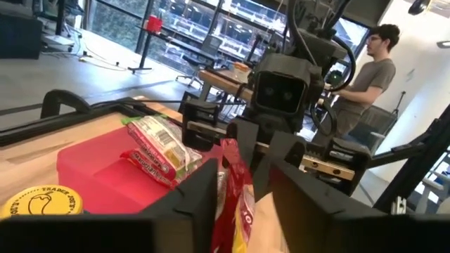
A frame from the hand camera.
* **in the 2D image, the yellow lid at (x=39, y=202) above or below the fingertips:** Below
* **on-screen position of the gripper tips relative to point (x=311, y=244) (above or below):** Above
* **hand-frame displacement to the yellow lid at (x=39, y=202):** Left 0.149 metres, down 0.053 metres, forward 0.041 metres
